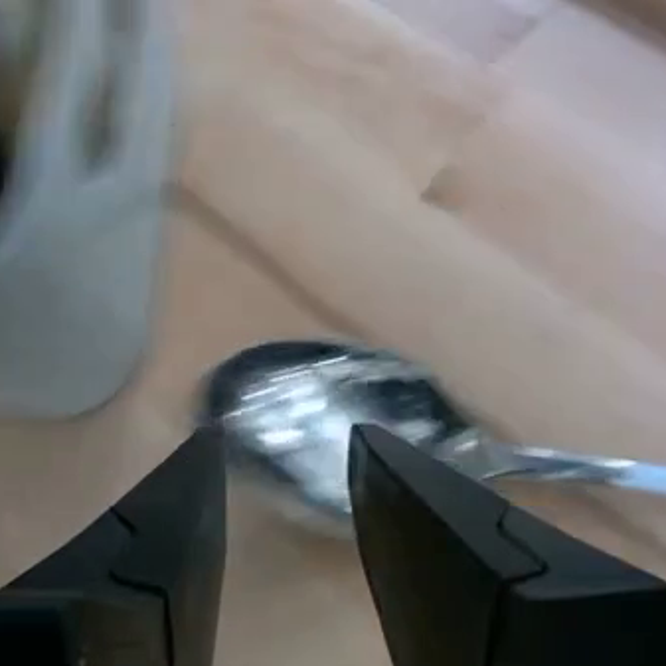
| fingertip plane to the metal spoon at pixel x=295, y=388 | 4 centimeters |
